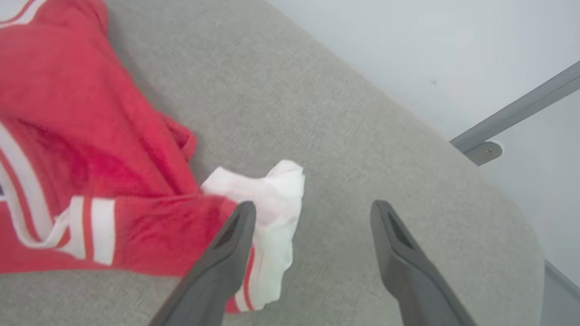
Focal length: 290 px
1. The surface at <463, 274> and the surface at <411, 91>: which is further from the camera?
the surface at <411, 91>
2. Find the distance between the surface at <68, 169> and the camera.
16.3 cm
3. what depth is the surface at <361, 35> at
37.5 cm
